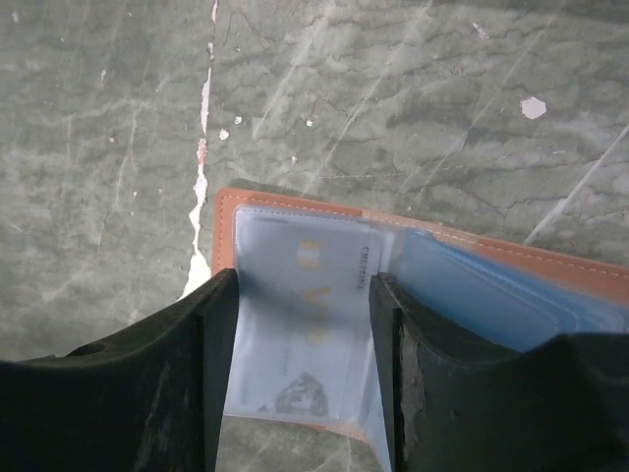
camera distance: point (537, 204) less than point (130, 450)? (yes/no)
no
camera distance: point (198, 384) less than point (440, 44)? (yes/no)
yes
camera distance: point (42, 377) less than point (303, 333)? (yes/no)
yes
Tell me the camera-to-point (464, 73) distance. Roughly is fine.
13cm
